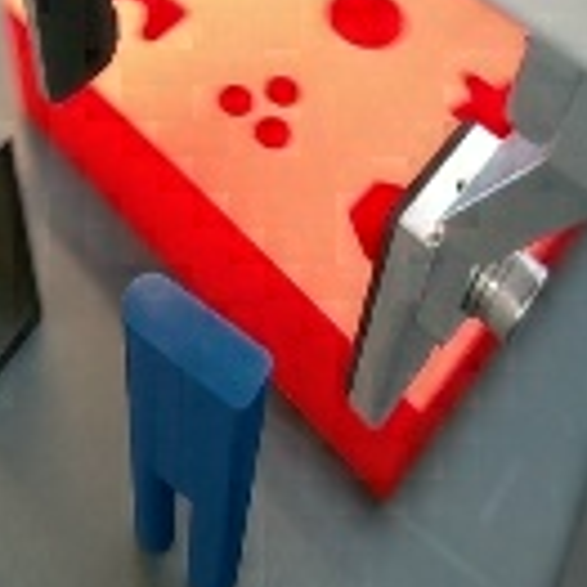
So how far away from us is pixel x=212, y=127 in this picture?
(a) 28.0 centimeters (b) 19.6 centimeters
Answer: (a) 28.0 centimeters
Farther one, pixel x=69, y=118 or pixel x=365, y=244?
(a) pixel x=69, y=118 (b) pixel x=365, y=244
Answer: (a) pixel x=69, y=118
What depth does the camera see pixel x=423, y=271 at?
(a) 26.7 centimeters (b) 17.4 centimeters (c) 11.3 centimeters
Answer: (c) 11.3 centimeters
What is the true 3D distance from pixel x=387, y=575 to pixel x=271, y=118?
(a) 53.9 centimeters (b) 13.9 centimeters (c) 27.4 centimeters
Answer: (b) 13.9 centimeters
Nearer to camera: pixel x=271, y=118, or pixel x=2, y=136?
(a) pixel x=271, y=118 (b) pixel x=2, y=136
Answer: (a) pixel x=271, y=118
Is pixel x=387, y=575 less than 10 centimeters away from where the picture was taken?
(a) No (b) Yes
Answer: (a) No
